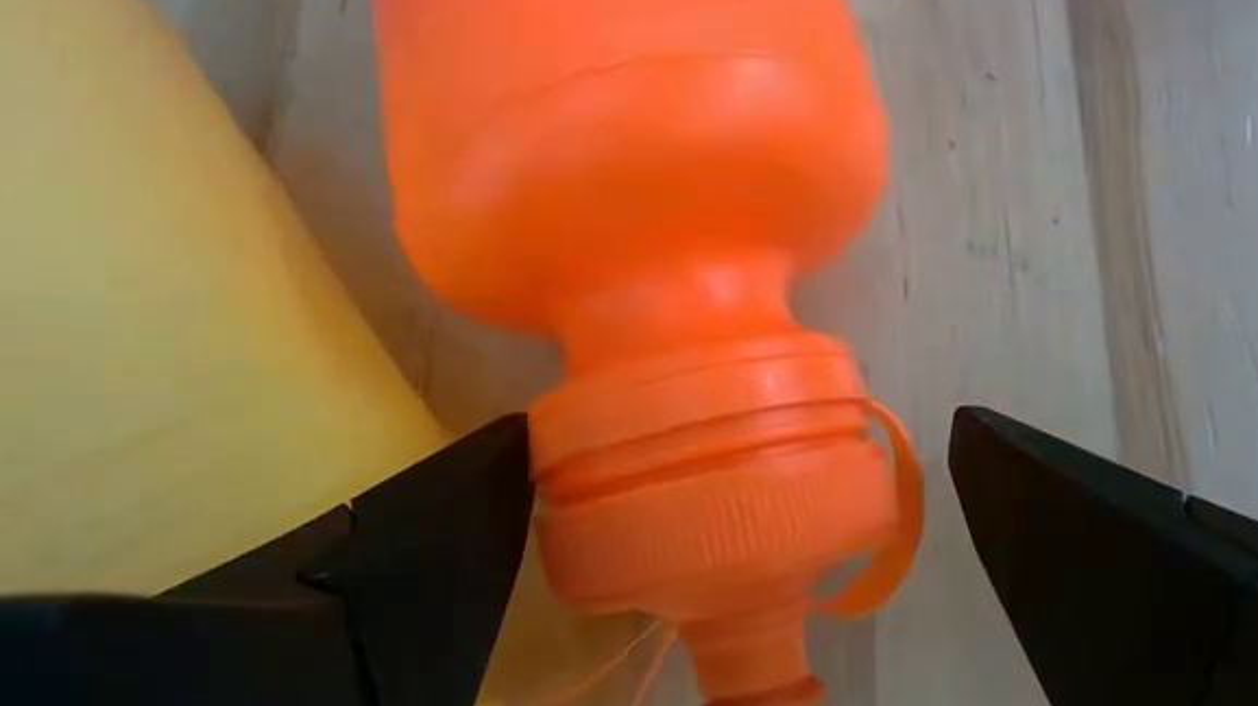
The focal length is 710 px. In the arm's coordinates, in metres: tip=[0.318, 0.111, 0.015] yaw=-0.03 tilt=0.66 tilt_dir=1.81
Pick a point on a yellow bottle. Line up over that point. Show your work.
Yellow bottle: at (177, 334)
Where the gripper would land: (763, 454)
Error right in the picture ≈ -0.076 m
Error up in the picture ≈ 0.015 m
Picture right, in the arm's axes = (cos(yaw), sin(yaw)) = (cos(-0.03), sin(-0.03)) = (1.000, -0.030)
Picture up, in the arm's axes = (-sin(yaw), cos(yaw)) = (0.030, 1.000)
Move = error right · picture right + error up · picture up = -0.076 · (1.000, -0.030) + 0.015 · (0.030, 1.000) = (-0.076, 0.017) m
Target = tip + move = (0.318, 0.111) + (-0.076, 0.017) = (0.242, 0.128) m
Length of the move = √((-0.076)² + 0.017²) = 0.078 m
Lined up already (within 0.02 m)? 0.078 ≥ 0.02, so no
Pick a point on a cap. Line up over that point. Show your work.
Cap: at (709, 484)
Where the gripper would land: (763, 454)
Error right in the picture ≈ -0.004 m
Error up in the picture ≈ -0.006 m
Picture right, in the arm's axes = (cos(yaw), sin(yaw)) = (cos(-0.03), sin(-0.03)) = (1.000, -0.030)
Picture up, in the arm's axes = (-sin(yaw), cos(yaw)) = (0.030, 1.000)
Move = error right · picture right + error up · picture up = -0.004 · (1.000, -0.030) + (-0.006) · (0.030, 1.000) = (-0.004, -0.006) m
Target = tip + move = (0.318, 0.111) + (-0.004, -0.006) = (0.314, 0.105) m
Length of the move = √((-0.004)² + (-0.006)²) = 0.007 m
Lined up already (within 0.02 m)? 0.007 < 0.02, so yes
